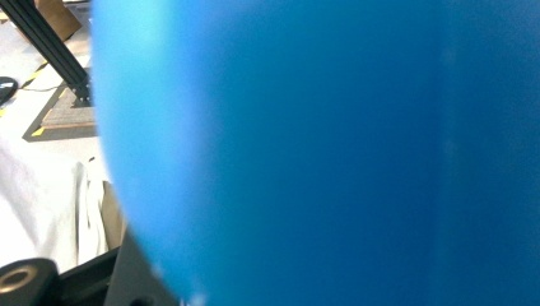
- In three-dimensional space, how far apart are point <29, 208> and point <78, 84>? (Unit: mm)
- Close to 1384 mm.
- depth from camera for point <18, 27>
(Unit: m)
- Approximately 1.166 m.
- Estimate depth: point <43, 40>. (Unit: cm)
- Approximately 122.0 cm.
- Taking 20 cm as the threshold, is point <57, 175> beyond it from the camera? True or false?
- true
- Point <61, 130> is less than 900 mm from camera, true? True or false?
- false
